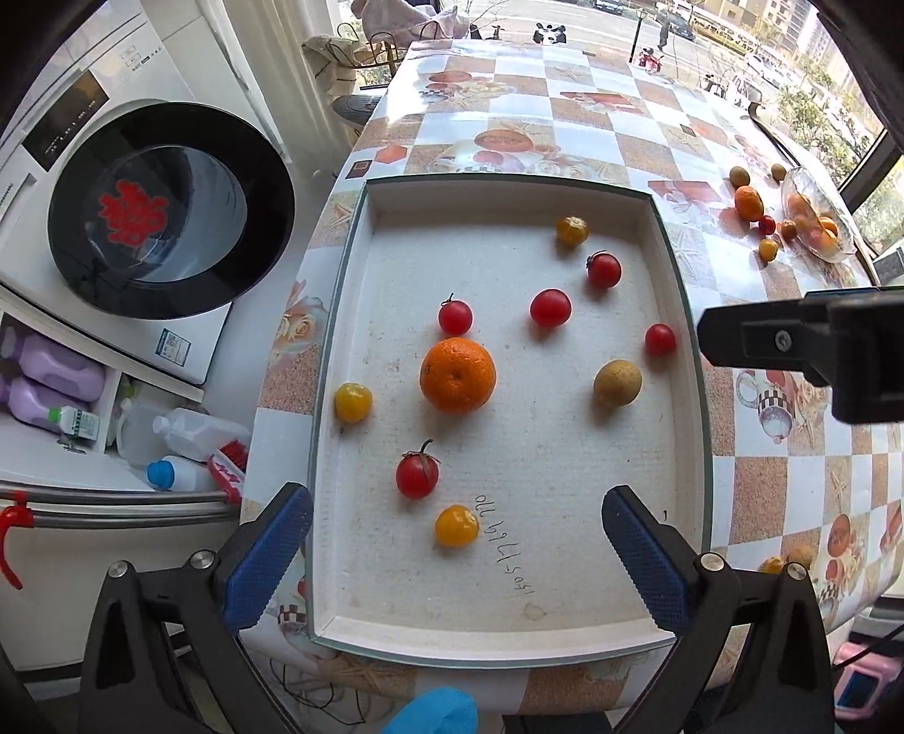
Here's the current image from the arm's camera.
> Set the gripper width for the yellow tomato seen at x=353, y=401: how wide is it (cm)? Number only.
2.1
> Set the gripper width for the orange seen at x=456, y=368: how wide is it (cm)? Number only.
3.7
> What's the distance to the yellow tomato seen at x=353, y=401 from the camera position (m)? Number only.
0.181
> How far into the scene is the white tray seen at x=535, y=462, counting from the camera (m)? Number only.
0.182
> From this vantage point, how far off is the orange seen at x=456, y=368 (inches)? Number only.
6.5
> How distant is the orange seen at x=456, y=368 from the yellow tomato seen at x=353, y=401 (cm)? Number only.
6.0
